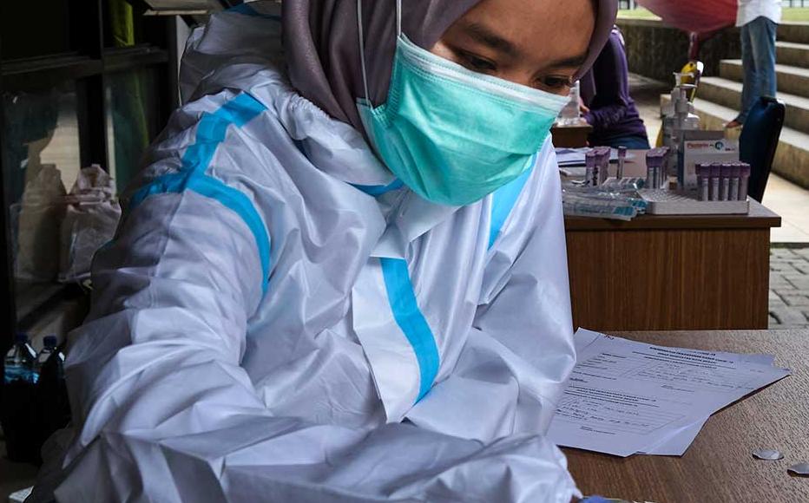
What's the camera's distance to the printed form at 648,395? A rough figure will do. It's roughly 1.8 m from the lens.
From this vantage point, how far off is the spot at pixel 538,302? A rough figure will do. Somewhere near 1.7 m.
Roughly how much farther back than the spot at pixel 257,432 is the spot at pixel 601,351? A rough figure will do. About 0.8 m.
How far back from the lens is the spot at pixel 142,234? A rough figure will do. Looks like 1.3 m.
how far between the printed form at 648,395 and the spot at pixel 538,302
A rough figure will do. 0.2 m or so.
